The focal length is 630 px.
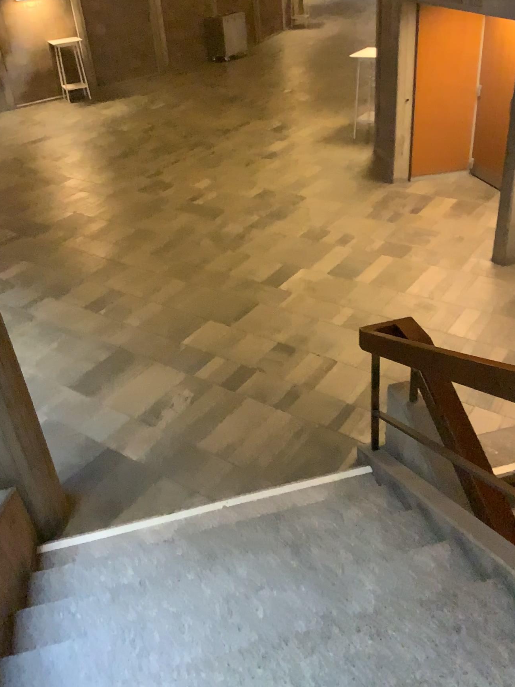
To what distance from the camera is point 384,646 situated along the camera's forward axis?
7.14ft

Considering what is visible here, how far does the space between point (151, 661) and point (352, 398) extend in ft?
8.36

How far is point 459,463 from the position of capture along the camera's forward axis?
3.09 metres

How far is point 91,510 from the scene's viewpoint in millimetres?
3771

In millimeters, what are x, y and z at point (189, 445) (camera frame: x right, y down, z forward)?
(-458, 687, 4257)

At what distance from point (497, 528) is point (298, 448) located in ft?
4.87

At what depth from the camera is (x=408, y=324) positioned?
3311 millimetres

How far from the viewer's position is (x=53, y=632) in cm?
264

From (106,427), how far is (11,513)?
135 cm

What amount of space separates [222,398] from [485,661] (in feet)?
9.44

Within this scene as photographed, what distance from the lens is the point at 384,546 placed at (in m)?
2.83

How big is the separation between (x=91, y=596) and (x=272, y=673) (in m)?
1.06

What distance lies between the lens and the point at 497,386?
2.19 metres

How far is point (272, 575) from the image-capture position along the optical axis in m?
2.77

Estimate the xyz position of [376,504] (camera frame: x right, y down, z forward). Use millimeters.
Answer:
(606, 824, 3247)

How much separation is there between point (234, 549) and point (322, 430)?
4.45ft

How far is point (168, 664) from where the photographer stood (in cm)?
229

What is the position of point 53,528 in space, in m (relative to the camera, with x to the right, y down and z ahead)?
(-1.14, 1.03, 3.54)
